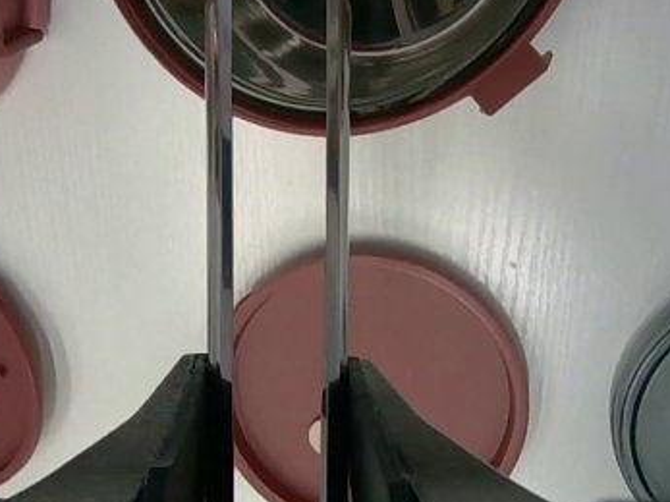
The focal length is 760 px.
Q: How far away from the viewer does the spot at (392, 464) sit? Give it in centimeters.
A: 9.0
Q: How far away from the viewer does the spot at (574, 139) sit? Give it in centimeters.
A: 30.2
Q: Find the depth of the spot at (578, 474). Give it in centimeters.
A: 35.0
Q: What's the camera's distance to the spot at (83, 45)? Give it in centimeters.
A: 33.1
